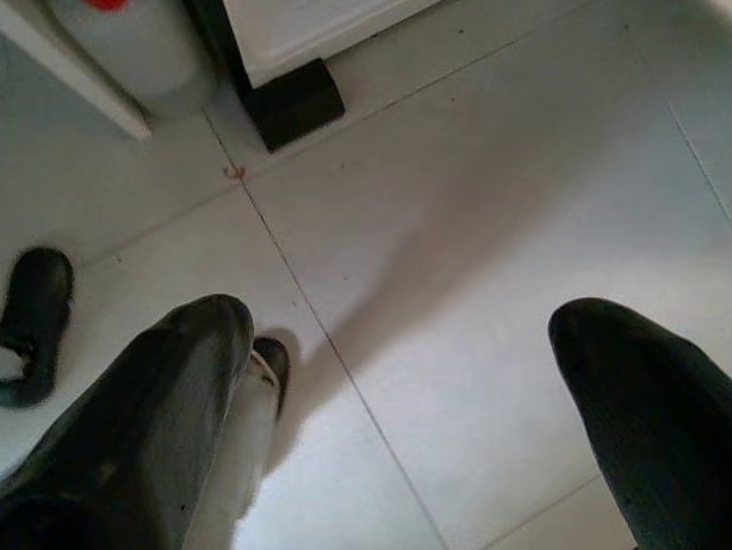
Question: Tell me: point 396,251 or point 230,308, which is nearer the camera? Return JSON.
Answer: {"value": "point 230,308"}

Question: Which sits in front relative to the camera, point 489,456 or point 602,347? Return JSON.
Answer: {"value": "point 602,347"}

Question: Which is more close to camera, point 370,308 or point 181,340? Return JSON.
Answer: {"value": "point 181,340"}

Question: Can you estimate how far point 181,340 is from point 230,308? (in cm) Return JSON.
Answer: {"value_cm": 1.9}

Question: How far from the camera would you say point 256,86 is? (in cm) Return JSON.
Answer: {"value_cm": 57.3}

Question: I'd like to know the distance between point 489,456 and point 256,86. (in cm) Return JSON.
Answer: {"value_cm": 57.5}

